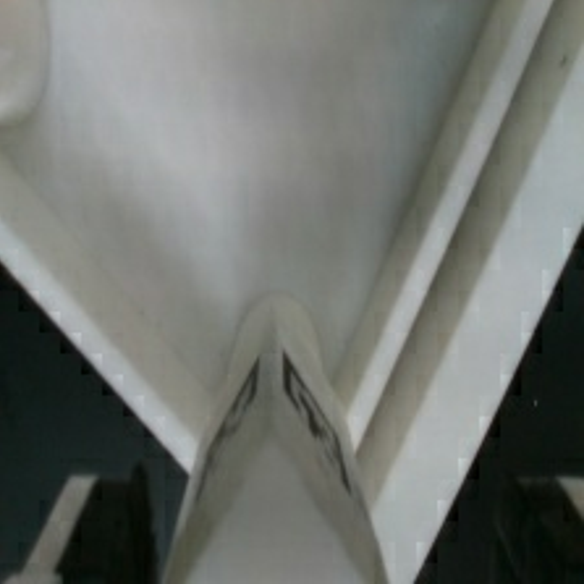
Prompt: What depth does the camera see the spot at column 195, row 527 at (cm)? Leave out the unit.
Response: 7

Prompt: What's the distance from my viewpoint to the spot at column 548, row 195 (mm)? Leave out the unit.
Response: 124

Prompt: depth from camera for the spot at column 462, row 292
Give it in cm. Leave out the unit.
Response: 13

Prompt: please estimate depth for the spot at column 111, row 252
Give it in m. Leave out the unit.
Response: 0.15

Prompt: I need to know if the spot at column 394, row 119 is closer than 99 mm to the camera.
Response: No

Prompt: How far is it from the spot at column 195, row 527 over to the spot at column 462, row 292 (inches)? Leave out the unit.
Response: 4

